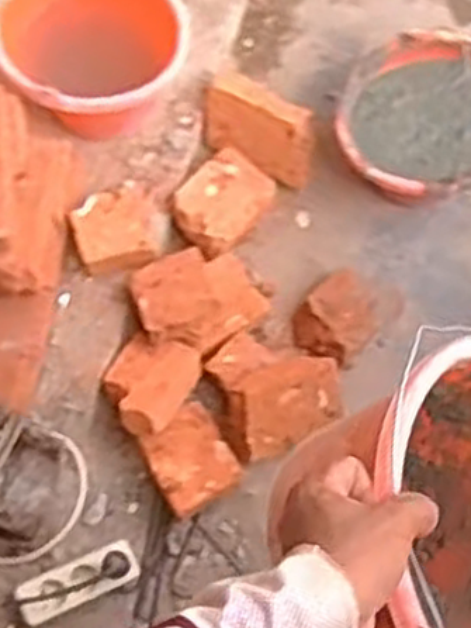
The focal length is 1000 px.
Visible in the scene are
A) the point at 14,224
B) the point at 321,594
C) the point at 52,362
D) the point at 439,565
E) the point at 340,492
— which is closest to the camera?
the point at 321,594

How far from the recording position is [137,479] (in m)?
1.413

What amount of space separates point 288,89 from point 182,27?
283 millimetres

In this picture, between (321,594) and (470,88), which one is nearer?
(321,594)

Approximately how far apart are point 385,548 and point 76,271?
1.000m

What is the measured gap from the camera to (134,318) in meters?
1.417

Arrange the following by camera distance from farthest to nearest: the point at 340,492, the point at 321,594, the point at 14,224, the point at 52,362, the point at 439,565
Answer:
1. the point at 52,362
2. the point at 14,224
3. the point at 439,565
4. the point at 340,492
5. the point at 321,594

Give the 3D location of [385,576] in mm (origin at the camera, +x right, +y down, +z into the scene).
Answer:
(76, 132, 491)

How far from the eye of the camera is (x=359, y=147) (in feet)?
4.651

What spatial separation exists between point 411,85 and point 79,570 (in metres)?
0.807

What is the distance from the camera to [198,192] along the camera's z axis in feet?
4.853

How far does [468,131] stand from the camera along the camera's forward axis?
1.407 meters

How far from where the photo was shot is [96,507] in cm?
139.7

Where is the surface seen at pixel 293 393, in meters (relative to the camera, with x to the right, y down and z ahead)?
(0.079, 0.109, 1.365)

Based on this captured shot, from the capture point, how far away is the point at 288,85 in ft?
5.309

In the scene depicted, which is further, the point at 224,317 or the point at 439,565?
the point at 224,317

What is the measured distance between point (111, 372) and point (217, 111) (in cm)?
41.0

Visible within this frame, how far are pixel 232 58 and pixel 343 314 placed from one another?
477 mm

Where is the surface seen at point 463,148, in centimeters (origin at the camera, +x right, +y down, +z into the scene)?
(31.7, -22.7, 140.6)

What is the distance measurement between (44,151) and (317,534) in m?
0.971

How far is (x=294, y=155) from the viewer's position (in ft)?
4.846

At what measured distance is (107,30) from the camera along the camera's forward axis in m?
1.389

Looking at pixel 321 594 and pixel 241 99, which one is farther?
pixel 241 99
